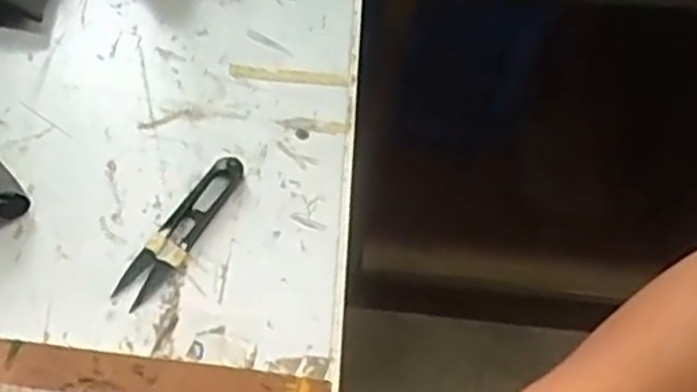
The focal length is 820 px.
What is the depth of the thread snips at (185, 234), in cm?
44.8
